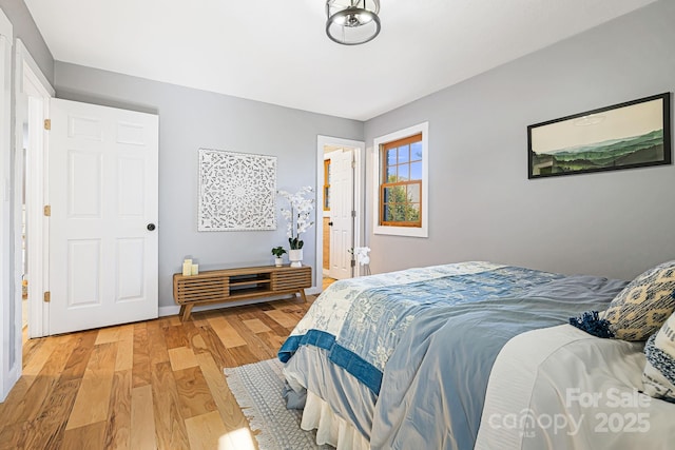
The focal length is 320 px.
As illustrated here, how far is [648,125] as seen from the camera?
2.17 metres

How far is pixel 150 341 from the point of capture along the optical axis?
2723 mm

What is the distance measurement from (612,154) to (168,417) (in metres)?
3.28

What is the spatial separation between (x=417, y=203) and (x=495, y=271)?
192cm

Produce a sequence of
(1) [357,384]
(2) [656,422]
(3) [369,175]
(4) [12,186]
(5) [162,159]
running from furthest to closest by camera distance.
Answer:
(3) [369,175]
(5) [162,159]
(4) [12,186]
(1) [357,384]
(2) [656,422]

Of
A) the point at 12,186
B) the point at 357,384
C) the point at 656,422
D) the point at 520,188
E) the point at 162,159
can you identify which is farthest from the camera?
the point at 162,159

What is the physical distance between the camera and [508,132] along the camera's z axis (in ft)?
9.77

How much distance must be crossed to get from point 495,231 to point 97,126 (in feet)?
12.7

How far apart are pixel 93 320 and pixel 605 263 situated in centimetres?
431

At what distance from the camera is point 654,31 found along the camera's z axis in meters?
2.13

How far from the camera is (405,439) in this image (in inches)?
41.3

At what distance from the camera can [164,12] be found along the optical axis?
7.42 feet

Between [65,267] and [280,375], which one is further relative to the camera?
[65,267]

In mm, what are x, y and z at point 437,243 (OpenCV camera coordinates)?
(1121, 214, 3648)

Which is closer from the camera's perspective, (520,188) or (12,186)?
(12,186)

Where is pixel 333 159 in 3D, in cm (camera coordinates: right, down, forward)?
(-6, -110, 546)

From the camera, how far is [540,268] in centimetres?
273

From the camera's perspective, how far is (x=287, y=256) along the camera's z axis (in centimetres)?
419

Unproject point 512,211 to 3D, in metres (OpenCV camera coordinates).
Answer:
(1.59, -0.12, 2.96)

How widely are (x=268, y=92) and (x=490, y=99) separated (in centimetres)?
235

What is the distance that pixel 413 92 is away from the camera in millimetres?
3652

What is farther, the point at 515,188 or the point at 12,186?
the point at 515,188

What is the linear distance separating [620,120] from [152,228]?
13.3 feet
